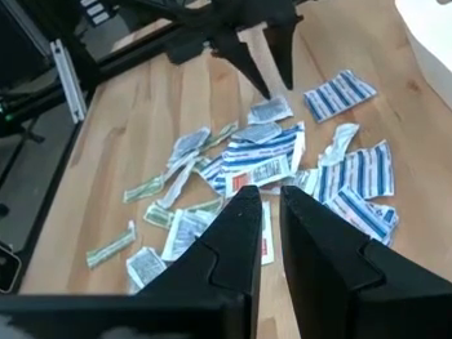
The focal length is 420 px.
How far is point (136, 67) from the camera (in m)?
0.765
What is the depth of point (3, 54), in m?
3.677
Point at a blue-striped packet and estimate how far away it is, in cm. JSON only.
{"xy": [345, 92], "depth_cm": 43.2}
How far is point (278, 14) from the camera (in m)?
0.421
